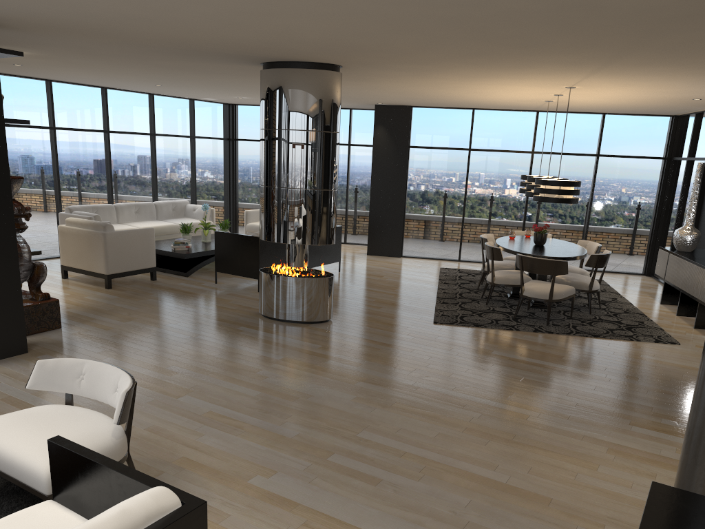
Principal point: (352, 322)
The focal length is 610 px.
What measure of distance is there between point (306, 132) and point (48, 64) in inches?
141

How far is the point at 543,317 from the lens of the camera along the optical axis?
7579mm

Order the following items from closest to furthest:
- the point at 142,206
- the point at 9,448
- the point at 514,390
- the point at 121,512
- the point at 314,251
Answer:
1. the point at 121,512
2. the point at 9,448
3. the point at 514,390
4. the point at 314,251
5. the point at 142,206

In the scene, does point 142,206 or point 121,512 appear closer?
point 121,512

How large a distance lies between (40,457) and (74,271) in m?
6.07

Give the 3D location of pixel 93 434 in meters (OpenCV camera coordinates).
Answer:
(-1.32, 0.57, 3.09)

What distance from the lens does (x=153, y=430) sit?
413 centimetres

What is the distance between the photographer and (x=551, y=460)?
3986 millimetres

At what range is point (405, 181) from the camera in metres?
11.2

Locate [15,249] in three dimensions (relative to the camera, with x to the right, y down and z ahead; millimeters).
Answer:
(-2901, -635, 5232)

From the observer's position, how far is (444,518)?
3.29m

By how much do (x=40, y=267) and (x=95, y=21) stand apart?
8.33ft

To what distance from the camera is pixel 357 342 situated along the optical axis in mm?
6262

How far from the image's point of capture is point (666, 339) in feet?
22.5

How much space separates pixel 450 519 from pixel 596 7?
2.98m

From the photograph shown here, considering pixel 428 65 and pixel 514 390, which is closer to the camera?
pixel 514 390

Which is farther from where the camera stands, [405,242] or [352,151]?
[352,151]

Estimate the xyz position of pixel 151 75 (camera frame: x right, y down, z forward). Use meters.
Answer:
(-2.66, -3.26, 8.02)

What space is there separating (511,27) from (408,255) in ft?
24.9

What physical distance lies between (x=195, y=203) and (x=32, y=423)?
9690 mm

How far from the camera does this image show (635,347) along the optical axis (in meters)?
6.57

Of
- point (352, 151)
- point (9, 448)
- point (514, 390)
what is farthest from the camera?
point (352, 151)

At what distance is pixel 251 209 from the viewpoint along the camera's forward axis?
13172 millimetres
